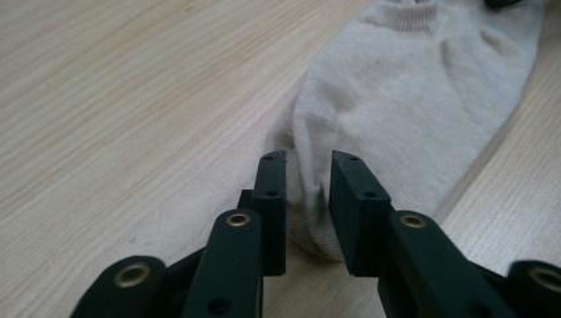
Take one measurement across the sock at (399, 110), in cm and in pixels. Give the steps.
Real size ≈ 9.0 cm
Opposite edges: (315, 58), (479, 160)
Size in the image = √((479 − 315)² + (160 − 58)²) = 193 px
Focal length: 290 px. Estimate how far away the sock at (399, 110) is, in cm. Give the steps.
Distance = focal length × real size ÷ size in the image = 290 × 9.0 ÷ 193 = 13.5 cm
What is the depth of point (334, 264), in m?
0.11
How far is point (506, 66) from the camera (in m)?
0.15
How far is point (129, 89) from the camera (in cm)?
15.6
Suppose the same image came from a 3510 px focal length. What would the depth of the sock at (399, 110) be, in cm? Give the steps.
Distance = focal length × real size ÷ size in the image = 3510 × 9.0 ÷ 193 = 163.7 cm
